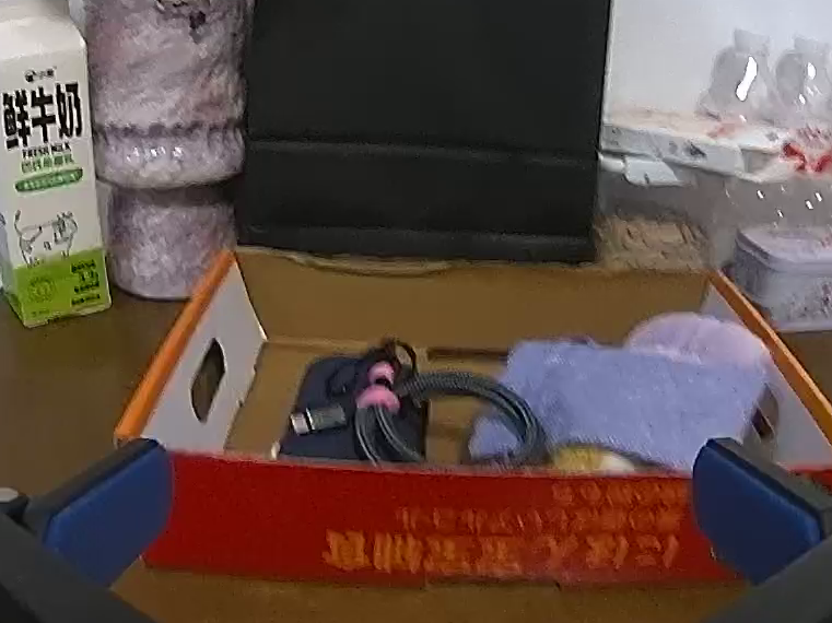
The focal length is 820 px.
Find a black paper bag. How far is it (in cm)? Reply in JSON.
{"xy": [431, 61], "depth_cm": 56.1}
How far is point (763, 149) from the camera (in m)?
0.555
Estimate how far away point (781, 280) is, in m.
0.600
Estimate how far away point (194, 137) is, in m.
0.562
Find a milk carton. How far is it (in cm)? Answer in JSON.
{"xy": [40, 162], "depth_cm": 52.1}
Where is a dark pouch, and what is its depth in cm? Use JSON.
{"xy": [327, 390], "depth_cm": 42.0}
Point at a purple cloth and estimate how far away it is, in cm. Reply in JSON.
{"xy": [611, 408], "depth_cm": 37.8}
